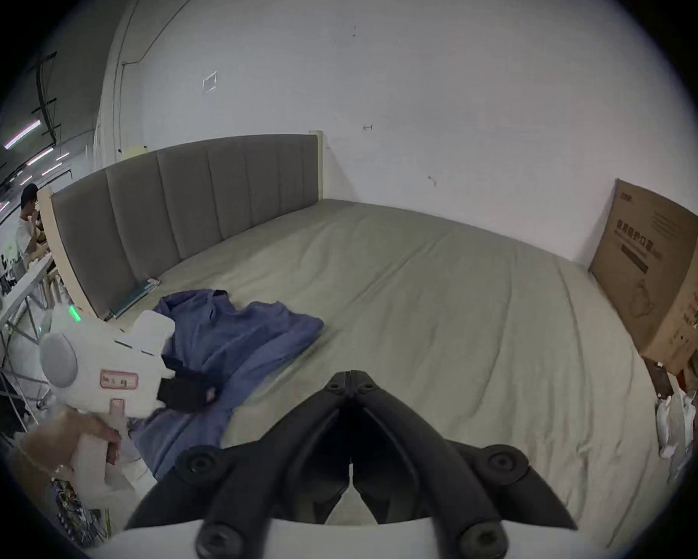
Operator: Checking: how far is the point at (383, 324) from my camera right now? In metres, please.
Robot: approx. 0.363 metres
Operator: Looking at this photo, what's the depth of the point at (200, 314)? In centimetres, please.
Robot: approx. 34.8 centimetres
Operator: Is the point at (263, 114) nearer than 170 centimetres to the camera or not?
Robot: yes
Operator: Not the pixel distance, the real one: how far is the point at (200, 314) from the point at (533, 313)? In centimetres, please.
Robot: approx. 70.7 centimetres
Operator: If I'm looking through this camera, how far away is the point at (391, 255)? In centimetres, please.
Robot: approx. 57.7 centimetres
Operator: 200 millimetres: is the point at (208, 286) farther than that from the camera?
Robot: yes
